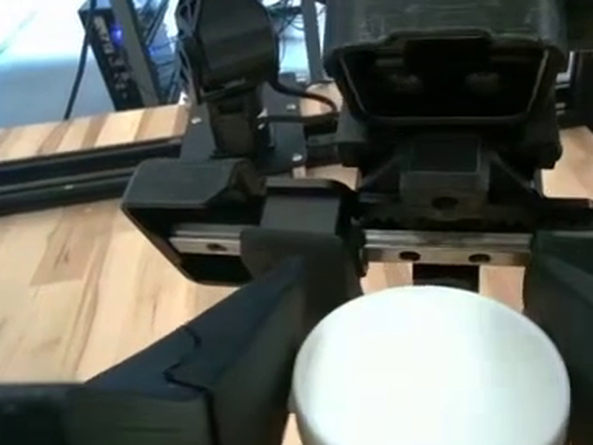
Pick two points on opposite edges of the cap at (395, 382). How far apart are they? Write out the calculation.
Actual size ~ 4.3 cm
Endpoints: (293, 382), (569, 382)
Size in pixels = 569 - 293 = 276 px
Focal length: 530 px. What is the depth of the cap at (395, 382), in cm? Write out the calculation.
Depth = focal length * actual size / size in pixels = 530 * 4.3 / 276 = 8.3 cm
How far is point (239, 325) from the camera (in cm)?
7.5
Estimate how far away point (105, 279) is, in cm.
43.3
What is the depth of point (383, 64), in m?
0.120
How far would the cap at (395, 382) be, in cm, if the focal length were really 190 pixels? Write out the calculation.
Depth = focal length * actual size / size in pixels = 190 * 4.3 / 276 = 3.0 cm
